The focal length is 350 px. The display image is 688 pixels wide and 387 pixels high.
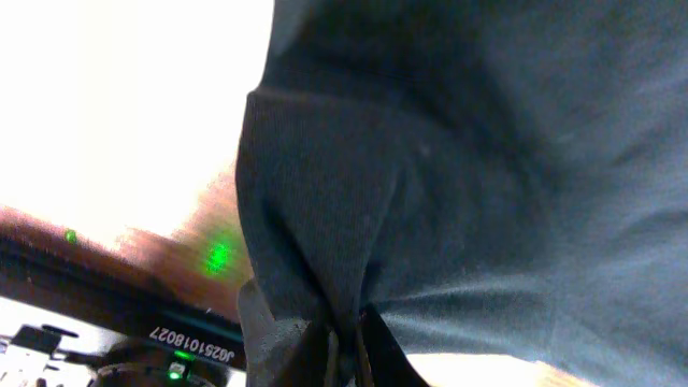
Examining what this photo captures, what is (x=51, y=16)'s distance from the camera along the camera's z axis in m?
0.108

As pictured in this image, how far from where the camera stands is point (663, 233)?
16.7 centimetres

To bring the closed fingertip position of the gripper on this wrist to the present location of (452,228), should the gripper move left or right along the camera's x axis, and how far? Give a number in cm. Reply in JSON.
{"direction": "right", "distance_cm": 4.9}

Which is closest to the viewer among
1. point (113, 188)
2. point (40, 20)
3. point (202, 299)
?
point (40, 20)

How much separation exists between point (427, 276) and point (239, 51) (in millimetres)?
122

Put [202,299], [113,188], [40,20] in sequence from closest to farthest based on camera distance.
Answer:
[40,20], [113,188], [202,299]

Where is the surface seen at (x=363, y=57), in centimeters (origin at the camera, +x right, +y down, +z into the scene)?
(0.6, -4.7, 12.0)

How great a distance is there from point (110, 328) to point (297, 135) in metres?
0.132

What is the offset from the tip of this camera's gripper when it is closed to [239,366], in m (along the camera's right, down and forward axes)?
(-0.058, 0.061, 0.096)

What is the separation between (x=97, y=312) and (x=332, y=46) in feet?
0.541

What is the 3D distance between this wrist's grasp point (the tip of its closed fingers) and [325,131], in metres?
0.066

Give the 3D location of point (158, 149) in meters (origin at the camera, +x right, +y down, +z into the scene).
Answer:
(-0.075, -0.018, 0.138)

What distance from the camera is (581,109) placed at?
133 mm

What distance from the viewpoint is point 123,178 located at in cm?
14.6

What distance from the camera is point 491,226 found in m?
0.161

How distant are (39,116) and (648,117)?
232 millimetres

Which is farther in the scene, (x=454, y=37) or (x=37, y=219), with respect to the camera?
(x=37, y=219)

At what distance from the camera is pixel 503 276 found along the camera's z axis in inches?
6.96

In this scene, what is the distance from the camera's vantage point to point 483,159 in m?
0.145

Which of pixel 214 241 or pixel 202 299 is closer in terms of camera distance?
pixel 214 241

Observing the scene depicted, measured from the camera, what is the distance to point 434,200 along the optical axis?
15.0cm

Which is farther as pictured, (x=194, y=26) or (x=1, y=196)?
(x=1, y=196)

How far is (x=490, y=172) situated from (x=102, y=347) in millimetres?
202

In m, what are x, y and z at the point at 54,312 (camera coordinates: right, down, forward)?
(-0.132, 0.053, 0.156)

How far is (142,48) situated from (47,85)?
0.039m

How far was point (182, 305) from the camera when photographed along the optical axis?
199 mm

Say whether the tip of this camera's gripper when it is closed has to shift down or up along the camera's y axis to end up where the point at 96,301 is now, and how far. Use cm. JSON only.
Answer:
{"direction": "down", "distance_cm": 1.9}
